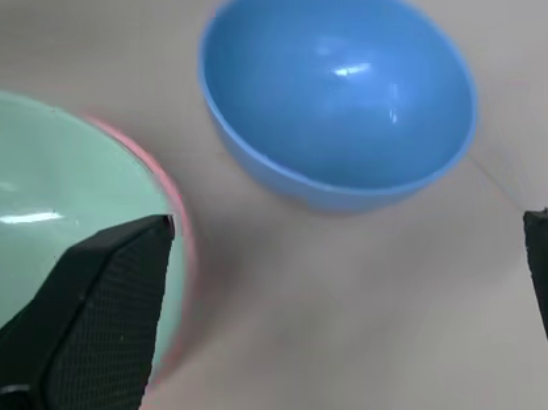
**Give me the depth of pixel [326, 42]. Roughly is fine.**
Around 29 cm.

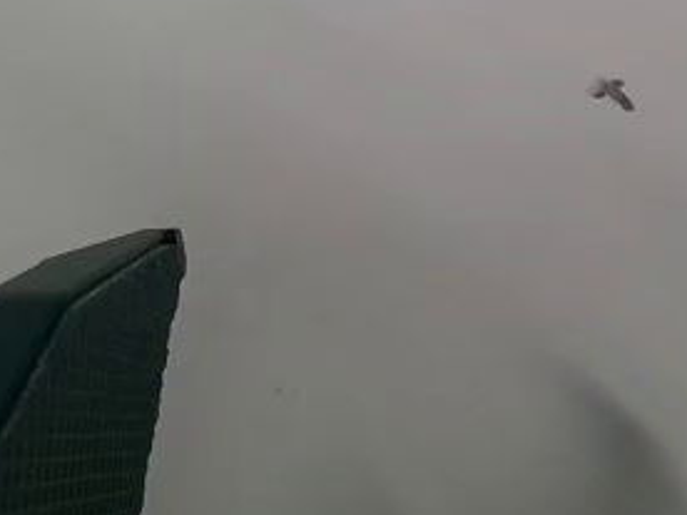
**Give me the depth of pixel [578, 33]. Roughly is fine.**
Around 19 cm.

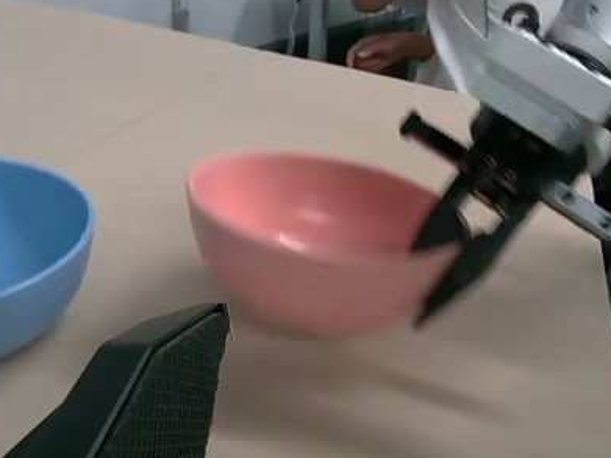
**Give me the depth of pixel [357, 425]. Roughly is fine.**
Around 26 cm.

